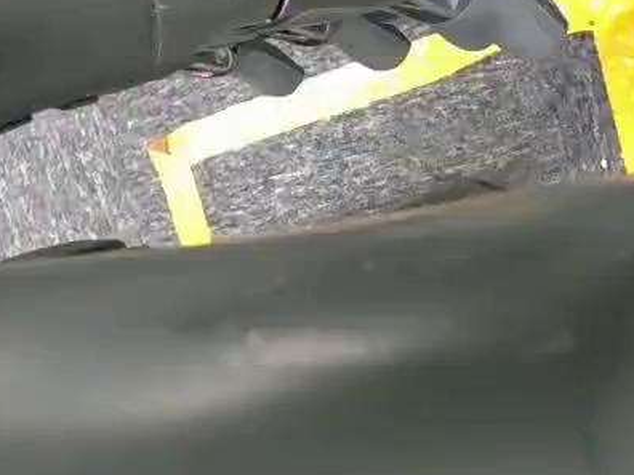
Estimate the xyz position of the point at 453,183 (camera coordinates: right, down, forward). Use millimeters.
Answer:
(137, -54, 673)

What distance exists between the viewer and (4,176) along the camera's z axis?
92.2 cm

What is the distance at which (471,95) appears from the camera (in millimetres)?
650

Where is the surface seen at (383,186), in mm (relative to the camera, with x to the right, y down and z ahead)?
(70, -53, 706)

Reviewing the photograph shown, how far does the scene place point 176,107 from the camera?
794 millimetres

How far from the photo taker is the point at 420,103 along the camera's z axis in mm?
672

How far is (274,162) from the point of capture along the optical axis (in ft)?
2.474

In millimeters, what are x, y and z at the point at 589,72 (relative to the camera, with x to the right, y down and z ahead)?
(248, -149, 599)

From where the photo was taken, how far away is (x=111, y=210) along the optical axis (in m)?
0.862

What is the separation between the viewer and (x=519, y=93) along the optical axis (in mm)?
630

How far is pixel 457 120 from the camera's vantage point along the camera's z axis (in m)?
0.661

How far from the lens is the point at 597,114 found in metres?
0.604
